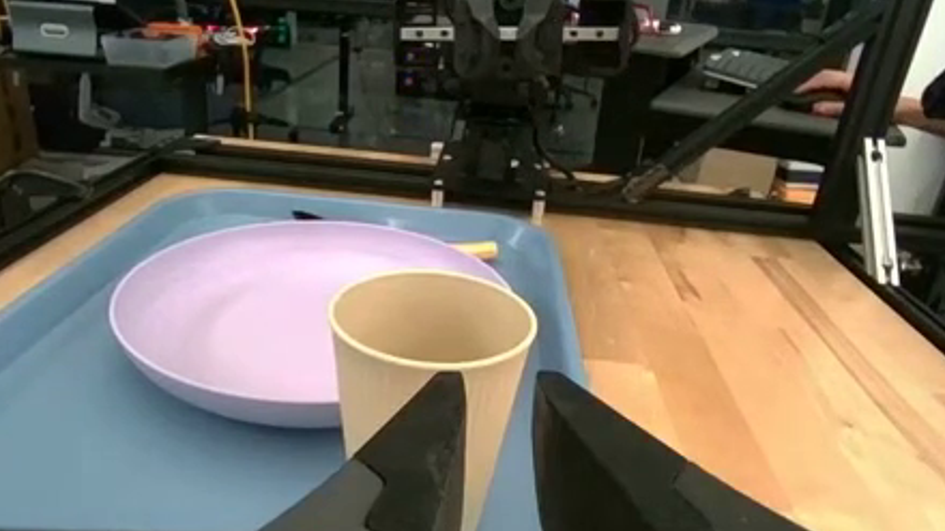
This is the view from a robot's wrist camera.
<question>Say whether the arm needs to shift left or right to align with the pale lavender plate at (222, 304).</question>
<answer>Left</answer>
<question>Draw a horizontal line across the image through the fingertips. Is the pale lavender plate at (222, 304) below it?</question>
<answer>No</answer>
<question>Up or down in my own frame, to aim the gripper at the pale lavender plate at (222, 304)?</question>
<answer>Down</answer>
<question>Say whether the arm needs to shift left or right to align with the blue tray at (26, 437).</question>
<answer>Left</answer>
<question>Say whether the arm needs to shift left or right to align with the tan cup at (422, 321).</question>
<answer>Left</answer>
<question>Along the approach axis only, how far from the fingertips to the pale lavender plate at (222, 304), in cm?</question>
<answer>~37.4 cm</answer>
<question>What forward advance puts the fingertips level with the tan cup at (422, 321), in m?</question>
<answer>~0.198 m</answer>
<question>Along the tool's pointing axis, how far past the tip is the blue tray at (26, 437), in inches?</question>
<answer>~8.5 in</answer>
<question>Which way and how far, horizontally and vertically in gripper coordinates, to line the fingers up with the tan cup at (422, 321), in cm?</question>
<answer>1.5 cm to the left; 7.0 cm down</answer>
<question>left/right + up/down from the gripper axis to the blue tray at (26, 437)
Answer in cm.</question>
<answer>22.4 cm to the left; 14.5 cm down</answer>
